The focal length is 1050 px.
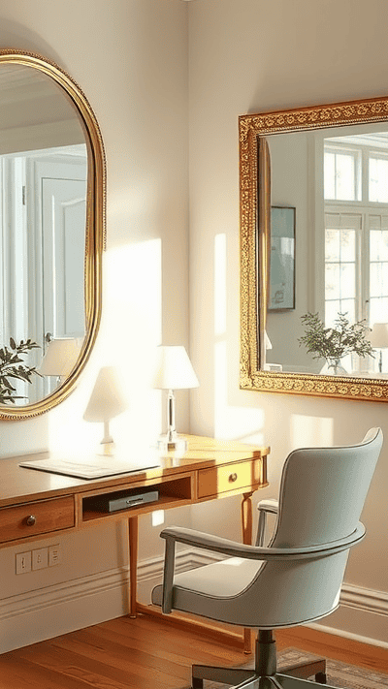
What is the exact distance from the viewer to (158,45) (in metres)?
4.39

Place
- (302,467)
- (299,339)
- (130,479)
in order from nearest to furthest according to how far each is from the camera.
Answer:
1. (302,467)
2. (130,479)
3. (299,339)

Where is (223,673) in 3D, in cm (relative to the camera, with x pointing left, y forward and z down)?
(-10, 343, 107)

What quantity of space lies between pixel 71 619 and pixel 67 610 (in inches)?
1.6

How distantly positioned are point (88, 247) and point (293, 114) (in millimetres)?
951

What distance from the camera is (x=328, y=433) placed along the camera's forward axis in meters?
4.13

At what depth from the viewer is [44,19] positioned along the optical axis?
3.93 m

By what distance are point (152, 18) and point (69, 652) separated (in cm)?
256

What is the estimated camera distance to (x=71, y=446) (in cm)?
409

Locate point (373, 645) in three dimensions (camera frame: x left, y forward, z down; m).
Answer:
(-0.68, 3.98, 1.13)

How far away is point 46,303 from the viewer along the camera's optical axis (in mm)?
3935

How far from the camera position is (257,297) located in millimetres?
4282

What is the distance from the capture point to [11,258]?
12.5 ft

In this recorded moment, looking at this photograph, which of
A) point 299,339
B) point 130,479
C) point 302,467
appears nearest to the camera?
point 302,467

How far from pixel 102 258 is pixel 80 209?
0.70 ft

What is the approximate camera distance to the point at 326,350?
407cm

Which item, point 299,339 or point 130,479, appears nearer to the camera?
point 130,479

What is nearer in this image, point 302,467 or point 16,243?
point 302,467

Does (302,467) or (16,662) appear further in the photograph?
(16,662)

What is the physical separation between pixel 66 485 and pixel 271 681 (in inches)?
34.7

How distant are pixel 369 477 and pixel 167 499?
85 cm

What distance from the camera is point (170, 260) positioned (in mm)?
4486

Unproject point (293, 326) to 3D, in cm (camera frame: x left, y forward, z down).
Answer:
(-39, 418, -7)
